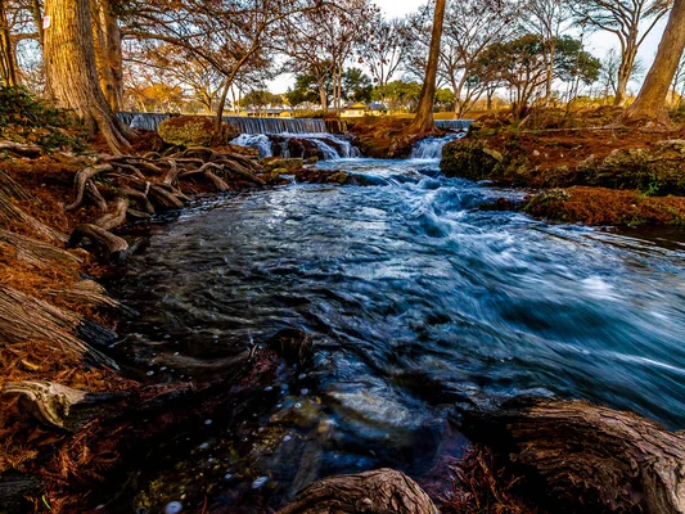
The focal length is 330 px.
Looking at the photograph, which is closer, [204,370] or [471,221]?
[204,370]

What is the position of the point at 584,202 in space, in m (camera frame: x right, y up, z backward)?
(4.91, 1.11, -6.69)

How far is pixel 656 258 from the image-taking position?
4735 millimetres

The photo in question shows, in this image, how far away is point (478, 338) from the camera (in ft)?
9.85

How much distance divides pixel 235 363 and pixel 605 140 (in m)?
11.1

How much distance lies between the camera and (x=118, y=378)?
79.8 inches

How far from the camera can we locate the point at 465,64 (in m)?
34.0

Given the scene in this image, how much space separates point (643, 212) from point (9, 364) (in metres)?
8.82

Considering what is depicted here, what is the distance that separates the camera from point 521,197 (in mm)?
7848

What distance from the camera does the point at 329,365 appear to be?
249 centimetres

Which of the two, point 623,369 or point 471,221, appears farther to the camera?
point 471,221

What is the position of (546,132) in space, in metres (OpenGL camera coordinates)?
(6.79, 4.12, -10.94)

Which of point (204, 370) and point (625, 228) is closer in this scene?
point (204, 370)

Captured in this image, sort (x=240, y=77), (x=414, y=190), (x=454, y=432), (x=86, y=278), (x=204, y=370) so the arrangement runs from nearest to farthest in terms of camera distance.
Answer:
(x=454, y=432)
(x=204, y=370)
(x=86, y=278)
(x=414, y=190)
(x=240, y=77)

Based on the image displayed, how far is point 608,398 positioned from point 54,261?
4781mm

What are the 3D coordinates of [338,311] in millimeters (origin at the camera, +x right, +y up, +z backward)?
(-40, -556, -3320)

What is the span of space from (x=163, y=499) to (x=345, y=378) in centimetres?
123

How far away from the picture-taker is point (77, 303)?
254 cm

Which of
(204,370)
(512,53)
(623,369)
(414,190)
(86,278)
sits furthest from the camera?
(512,53)

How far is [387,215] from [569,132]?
7.67 meters

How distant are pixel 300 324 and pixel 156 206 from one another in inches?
225

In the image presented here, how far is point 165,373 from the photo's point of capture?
2.27 m

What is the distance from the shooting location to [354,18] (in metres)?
9.19
